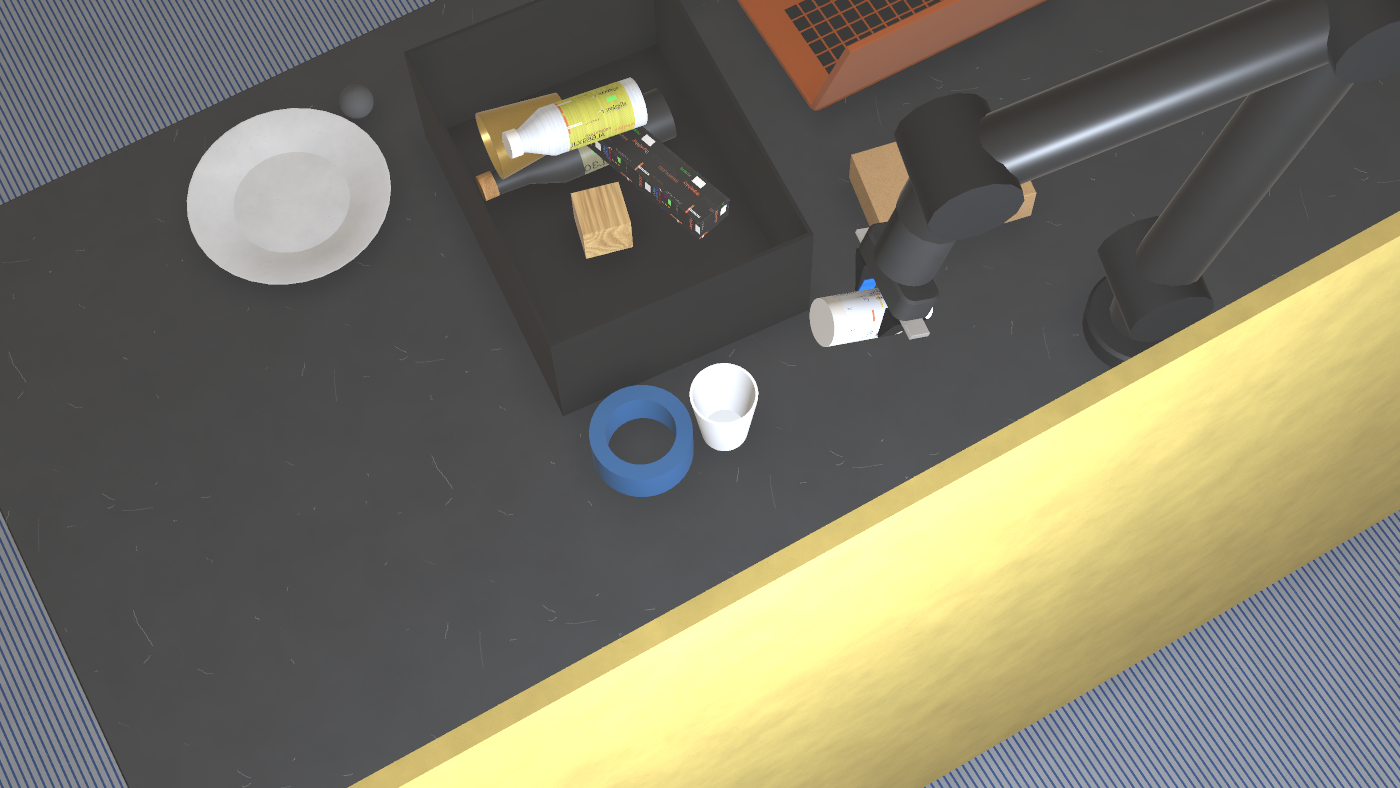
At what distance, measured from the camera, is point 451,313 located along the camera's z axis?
2334mm

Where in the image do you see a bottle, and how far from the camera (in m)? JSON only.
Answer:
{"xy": [579, 120], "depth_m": 2.253}

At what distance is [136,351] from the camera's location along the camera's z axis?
7.616ft

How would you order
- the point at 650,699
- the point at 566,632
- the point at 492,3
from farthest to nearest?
1. the point at 492,3
2. the point at 566,632
3. the point at 650,699

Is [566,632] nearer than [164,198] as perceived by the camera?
Yes

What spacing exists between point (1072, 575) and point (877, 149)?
526 mm

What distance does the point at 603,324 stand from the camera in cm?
213.4

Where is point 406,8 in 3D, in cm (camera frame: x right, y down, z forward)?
(-46.8, -61.5, 332.7)

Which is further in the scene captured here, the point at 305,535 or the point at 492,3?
the point at 492,3

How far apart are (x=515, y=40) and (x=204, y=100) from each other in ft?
3.53

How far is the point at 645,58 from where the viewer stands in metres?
2.47

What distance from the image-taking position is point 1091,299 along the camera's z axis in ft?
7.51

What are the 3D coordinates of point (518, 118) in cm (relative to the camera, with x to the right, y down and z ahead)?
(-19.9, -30.3, 229.2)

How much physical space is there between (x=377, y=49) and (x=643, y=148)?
39.4 centimetres

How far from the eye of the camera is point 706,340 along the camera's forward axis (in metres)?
2.28

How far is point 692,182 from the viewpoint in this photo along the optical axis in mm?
2289

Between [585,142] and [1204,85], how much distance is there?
72.2 cm

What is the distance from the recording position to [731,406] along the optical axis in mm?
2265
